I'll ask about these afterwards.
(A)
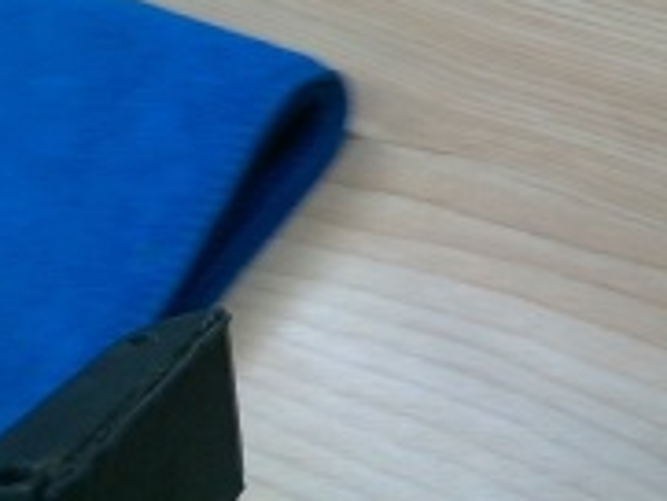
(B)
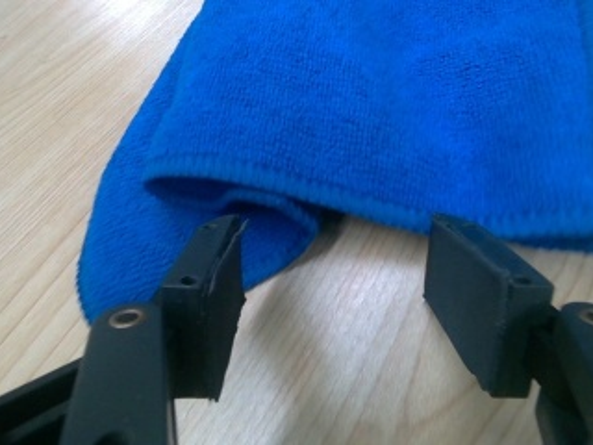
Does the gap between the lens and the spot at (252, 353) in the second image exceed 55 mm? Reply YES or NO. YES
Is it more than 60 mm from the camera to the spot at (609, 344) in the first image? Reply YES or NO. YES
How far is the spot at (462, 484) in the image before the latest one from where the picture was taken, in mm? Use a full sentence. The distance between the lens and the spot at (462, 484) in the image before the latest one is 135 mm.
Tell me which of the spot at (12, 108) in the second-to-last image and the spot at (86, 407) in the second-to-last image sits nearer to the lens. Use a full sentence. Between the spot at (12, 108) in the second-to-last image and the spot at (86, 407) in the second-to-last image, the lens is nearest to the spot at (86, 407) in the second-to-last image.
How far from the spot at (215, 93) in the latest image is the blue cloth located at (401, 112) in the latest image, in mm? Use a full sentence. Measured in 3D, the distance from the blue cloth located at (401, 112) in the latest image to the spot at (215, 93) in the latest image is 58 mm.
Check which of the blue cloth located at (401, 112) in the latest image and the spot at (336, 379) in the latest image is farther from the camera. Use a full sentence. Given the blue cloth located at (401, 112) in the latest image and the spot at (336, 379) in the latest image, the farther one from the lens is the blue cloth located at (401, 112) in the latest image.
